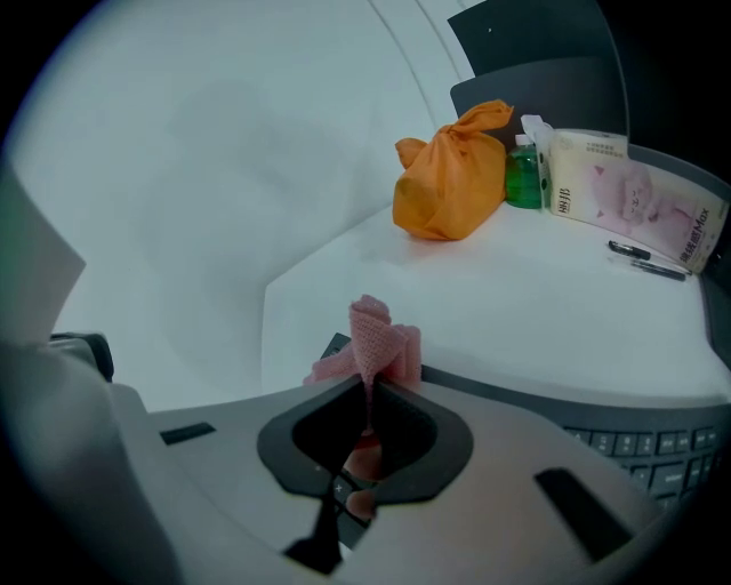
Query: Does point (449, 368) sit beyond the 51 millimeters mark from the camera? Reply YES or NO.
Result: YES.
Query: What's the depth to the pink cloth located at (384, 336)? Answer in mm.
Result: 101 millimeters.
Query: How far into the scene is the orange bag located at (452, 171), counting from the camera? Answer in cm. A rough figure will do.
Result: 19 centimeters.
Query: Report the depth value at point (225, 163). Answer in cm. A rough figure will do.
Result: 30 centimeters.
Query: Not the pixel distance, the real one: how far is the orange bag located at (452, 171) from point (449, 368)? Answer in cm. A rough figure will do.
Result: 23 centimeters.
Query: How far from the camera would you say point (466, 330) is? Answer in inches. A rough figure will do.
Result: 6 inches.
